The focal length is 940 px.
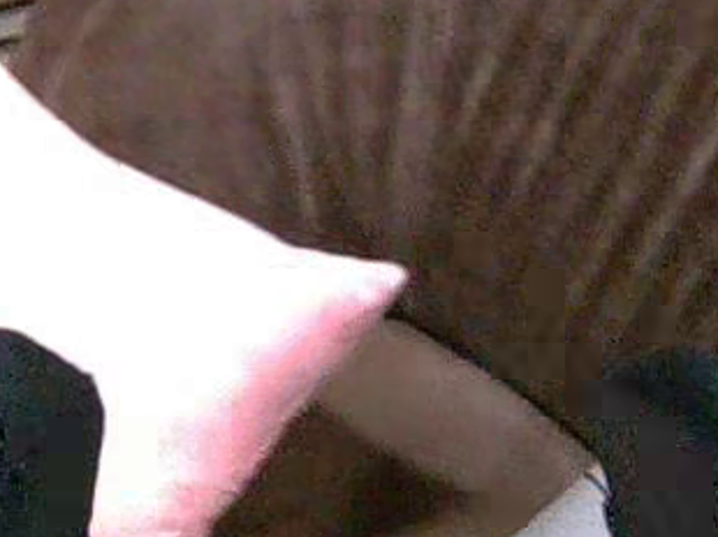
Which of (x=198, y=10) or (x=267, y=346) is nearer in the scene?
(x=267, y=346)

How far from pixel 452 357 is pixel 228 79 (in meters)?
0.27

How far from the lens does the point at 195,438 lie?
44.7 centimetres

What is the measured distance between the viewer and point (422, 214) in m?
0.71

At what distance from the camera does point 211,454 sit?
447 mm

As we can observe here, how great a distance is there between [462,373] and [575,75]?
23.6 cm

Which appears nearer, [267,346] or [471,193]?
[267,346]

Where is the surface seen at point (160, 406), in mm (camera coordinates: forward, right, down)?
(451, -97, 68)

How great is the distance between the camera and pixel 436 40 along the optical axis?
0.67 metres

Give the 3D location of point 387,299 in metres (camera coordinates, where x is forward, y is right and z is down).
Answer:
(0.490, 0.014, 0.017)

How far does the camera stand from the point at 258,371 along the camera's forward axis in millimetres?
463

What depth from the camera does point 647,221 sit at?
0.61 meters

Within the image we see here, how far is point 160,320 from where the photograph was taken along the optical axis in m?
0.47

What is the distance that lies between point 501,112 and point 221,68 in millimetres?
198

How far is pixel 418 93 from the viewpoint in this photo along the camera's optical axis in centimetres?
67.7

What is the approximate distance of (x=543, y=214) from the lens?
0.65m

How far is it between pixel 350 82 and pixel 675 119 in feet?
0.72

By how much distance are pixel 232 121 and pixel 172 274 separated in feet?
0.72

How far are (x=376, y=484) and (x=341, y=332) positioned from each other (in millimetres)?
171

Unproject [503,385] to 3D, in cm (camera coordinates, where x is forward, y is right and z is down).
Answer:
(72.4, 10.9, 9.0)

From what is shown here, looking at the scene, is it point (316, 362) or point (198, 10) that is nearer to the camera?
point (316, 362)
